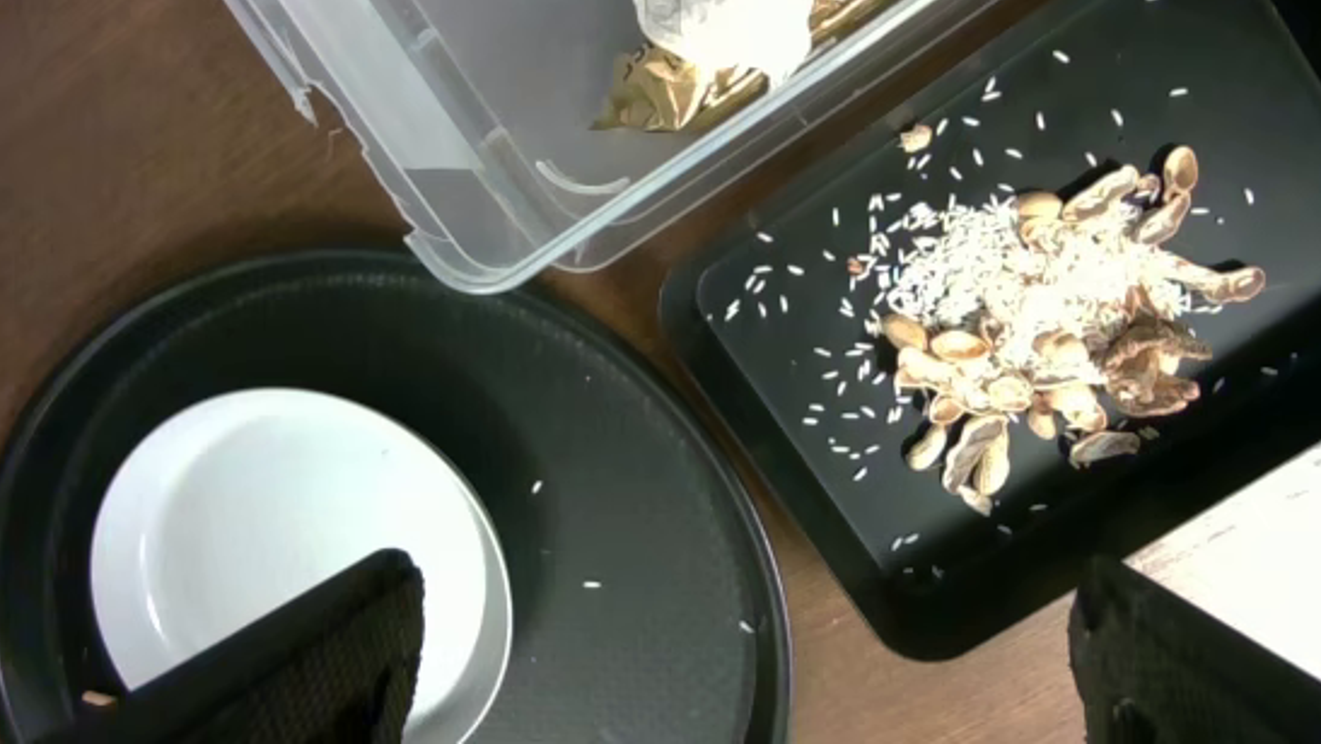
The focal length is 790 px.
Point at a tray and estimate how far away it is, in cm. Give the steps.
Pixel: (1240, 15)
Endpoints: (967, 58), (1227, 491)
Size in the image = √((1227 - 967)² + (491 - 58)²) = 505 px
Physical size ≈ 19.4 cm
Depth = focal length · physical size / size in the image = 790 · 19.4 / 505 = 30.3 cm
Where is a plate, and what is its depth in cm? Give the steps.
Pixel: (278, 481)
Endpoints: (99, 515), (507, 594)
Size in the image = √((507 - 99)² + (594 - 515)²) = 416 px
Physical size ≈ 18.5 cm
Depth = focal length · physical size / size in the image = 790 · 18.5 / 416 = 35.1 cm
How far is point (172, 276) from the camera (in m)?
0.338
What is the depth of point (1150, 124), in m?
0.305
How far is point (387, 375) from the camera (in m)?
0.337
